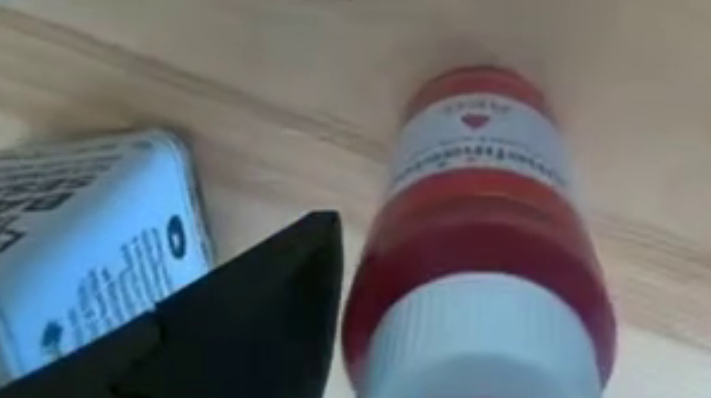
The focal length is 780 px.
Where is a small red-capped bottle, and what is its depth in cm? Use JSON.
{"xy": [478, 320], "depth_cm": 8.1}
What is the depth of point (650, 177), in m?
0.170
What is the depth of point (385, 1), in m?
0.160
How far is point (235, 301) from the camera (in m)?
0.077
